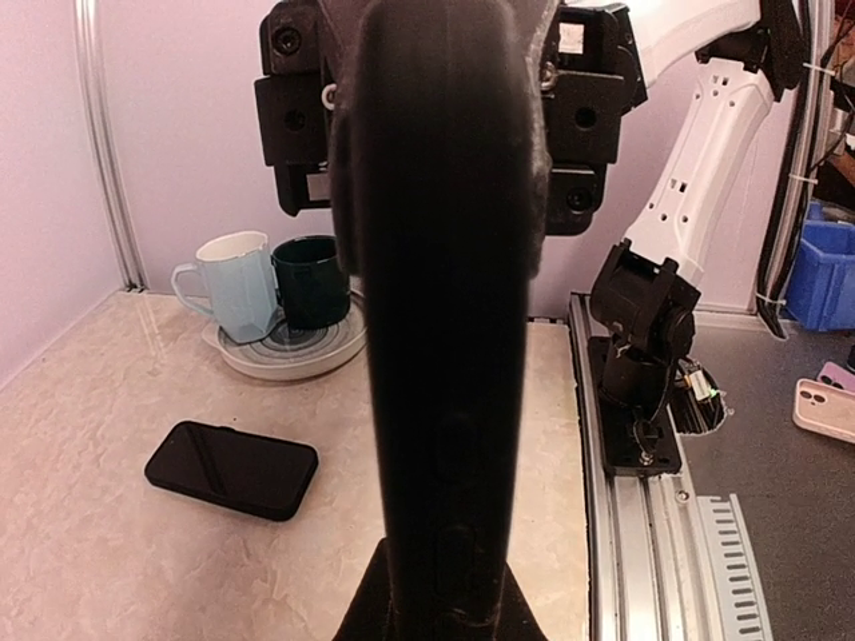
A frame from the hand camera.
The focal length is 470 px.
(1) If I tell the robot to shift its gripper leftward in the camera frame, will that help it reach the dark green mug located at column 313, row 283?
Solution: yes
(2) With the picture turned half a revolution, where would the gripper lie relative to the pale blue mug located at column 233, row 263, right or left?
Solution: left
